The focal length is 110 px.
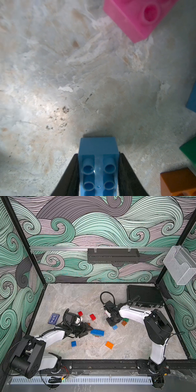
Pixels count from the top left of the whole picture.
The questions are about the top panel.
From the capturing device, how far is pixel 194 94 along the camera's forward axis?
96 millimetres

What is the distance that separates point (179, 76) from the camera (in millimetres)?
94

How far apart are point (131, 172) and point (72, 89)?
6.9cm

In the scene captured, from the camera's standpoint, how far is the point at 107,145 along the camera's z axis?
91 mm

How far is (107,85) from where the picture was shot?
0.09 meters

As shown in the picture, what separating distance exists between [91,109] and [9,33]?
0.08m

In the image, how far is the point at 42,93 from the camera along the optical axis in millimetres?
90

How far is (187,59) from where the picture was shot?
9.0cm

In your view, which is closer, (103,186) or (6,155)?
(103,186)

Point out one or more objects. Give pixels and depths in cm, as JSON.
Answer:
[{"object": "pink brick", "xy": [137, 16], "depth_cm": 6.4}, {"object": "brown brick", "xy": [182, 182], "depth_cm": 11.2}, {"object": "small light blue brick", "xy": [98, 163], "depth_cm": 8.2}]

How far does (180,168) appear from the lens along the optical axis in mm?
125

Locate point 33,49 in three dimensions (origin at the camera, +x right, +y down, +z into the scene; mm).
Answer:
(-48, -33, 80)

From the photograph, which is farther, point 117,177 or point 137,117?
point 137,117

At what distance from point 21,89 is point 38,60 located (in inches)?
1.06

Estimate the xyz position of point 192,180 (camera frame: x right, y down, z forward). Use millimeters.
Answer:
(93, 76, 111)

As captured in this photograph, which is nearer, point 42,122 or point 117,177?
point 117,177

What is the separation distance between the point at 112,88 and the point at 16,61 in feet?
0.25

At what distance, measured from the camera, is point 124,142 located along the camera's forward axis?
0.360ft
